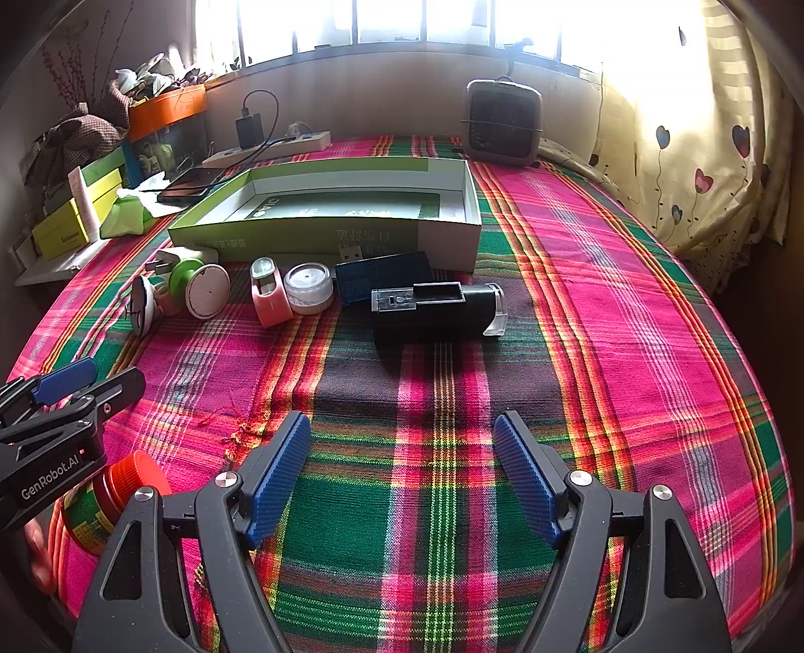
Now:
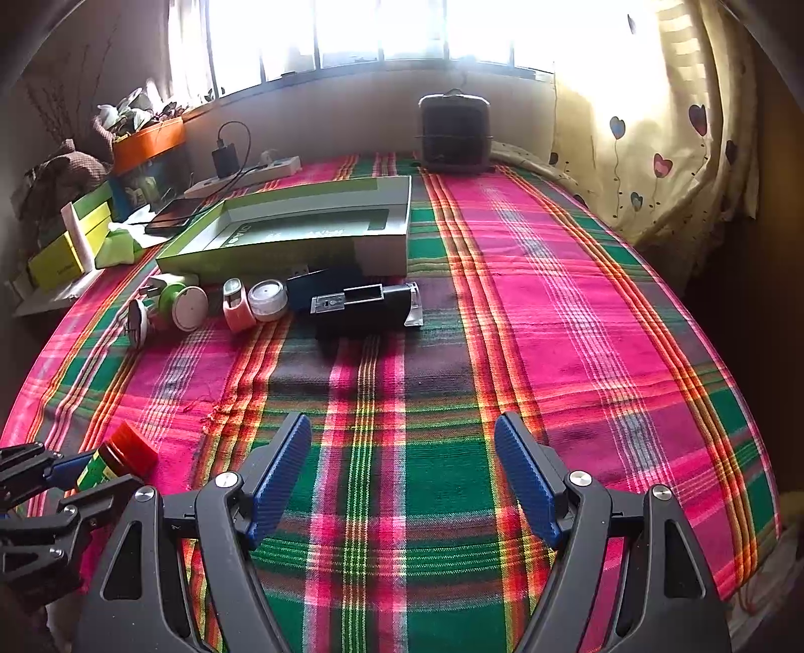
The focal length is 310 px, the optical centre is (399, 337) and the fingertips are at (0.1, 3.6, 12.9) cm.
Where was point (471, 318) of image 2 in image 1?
[551, 330]
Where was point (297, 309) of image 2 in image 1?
[346, 303]
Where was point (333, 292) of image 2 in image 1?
[397, 286]
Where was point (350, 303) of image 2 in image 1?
[424, 303]
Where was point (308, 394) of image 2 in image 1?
[368, 416]
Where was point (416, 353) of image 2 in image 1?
[499, 370]
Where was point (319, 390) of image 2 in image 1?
[382, 411]
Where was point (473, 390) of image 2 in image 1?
[563, 418]
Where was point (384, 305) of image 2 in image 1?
[464, 309]
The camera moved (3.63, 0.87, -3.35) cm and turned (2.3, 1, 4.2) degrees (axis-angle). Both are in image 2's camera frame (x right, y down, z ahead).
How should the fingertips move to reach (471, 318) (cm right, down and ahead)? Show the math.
Same point in image 1: (551, 330)
Lens distortion: too large to triangulate
Estimated depth: about 19.4 cm
Right of the camera = (x - centre x) * depth / focal length = (471 - 399) * 19.4 / 310 = 4.5 cm
Down from the camera = (y - centre y) * depth / focal length = (318 - 337) * 19.4 / 310 = -1.2 cm
From the fingertips = (right, down, depth) - fingertips = (4.5, -1.2, 19.4) - (0.1, 3.6, 12.9) = (4.4, -4.8, 6.5) cm
Between the fingers? no
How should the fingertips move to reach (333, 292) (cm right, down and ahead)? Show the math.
Same point in image 1: (397, 286)
Lens distortion: small
Without the rotation = (397, 286) rotated by (-2.3, -1, -4.2) degrees = (388, 299)
Parallax in x = 388 - 333 = 55 px
Pixels from centre = 388 - 399 = -11 px
Depth = (focal length * move right - pixels from centre * move ahead) / parallax = (310 * 3.63 - (-11) * (-3.35)) / 55 = (1125.3 - 36.85) / 55 = 1088.45 / 55 = 19.8 cm
Right of the camera = (x - centre x) * depth / focal length = (333 - 399) * 19.8 / 310 = -4.2 cm
Down from the camera = (y - centre y) * depth / focal length = (292 - 337) * 19.8 / 310 = -2.9 cm
From the fingertips = (right, down, depth) - fingertips = (-4.2, -2.9, 19.8) - (0.1, 3.6, 12.9) = (-4.3, -6.5, 6.9) cm
Between the fingers? no
